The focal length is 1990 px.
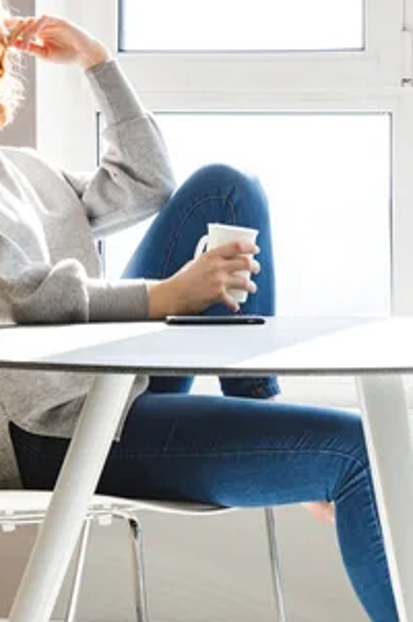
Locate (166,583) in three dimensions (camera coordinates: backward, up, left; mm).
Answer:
(-3776, -520, 76)

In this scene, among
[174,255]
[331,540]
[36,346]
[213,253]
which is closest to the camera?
[36,346]

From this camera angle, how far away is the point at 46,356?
205cm

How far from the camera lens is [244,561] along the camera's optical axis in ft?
12.3

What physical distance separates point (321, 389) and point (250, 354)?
5.86 feet

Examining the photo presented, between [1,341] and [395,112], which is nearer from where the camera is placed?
[1,341]

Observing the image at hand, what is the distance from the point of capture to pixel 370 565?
2.58 m

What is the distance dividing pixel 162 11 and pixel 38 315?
144 centimetres

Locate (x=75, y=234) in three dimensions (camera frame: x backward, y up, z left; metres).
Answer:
(-3.13, 0.12, 0.21)

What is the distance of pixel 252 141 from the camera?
150 inches

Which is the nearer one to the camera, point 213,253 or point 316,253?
point 213,253

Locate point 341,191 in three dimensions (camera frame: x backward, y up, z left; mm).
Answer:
(-3782, 226, -255)

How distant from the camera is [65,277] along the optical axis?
2559mm

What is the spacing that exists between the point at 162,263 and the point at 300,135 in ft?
2.65

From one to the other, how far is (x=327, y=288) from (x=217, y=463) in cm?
121

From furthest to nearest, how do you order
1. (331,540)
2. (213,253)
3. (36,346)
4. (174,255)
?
(331,540) → (174,255) → (213,253) → (36,346)

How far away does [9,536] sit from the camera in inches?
147

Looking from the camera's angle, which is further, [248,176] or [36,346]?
[248,176]

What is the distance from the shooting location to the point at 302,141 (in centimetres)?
379

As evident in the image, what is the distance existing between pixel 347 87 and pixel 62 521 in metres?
1.68

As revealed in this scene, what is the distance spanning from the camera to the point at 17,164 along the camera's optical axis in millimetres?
3134

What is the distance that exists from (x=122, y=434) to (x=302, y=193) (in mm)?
1193

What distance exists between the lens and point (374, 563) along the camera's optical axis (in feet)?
8.47
